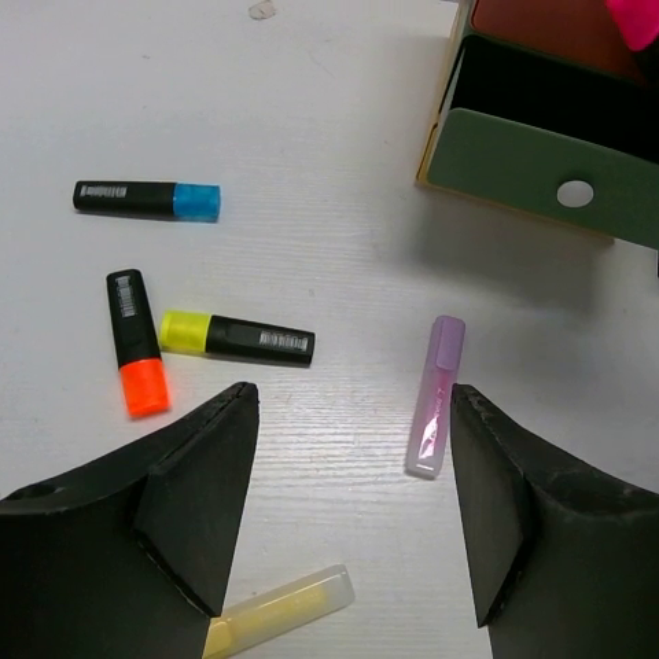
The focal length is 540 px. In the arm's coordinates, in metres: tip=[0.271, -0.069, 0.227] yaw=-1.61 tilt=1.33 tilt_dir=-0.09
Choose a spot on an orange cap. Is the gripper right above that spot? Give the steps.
Orange cap: at (144, 385)
Where the gripper would land: (302, 503)
Offset right in the picture ≈ -0.107 m
Offset up in the picture ≈ 0.069 m
Picture right, in the arm's axes = (cos(yaw), sin(yaw)) = (cos(-1.61), sin(-1.61)) = (-0.039, -0.999)
Picture up, in the arm's axes = (-sin(yaw), cos(yaw)) = (0.999, -0.039)
Move = offset right * picture right + offset up * picture up = -0.107 * (-0.039, -0.999) + 0.069 * (0.999, -0.039) = (0.073, 0.104) m
Goal = tip + move = (0.271, -0.069) + (0.073, 0.104) = (0.344, 0.035) m
Length of the move = sqrt(0.073^2 + 0.104^2) = 0.127 m
Lined up (within 0.02 m)? 0.127 >= 0.02, so no
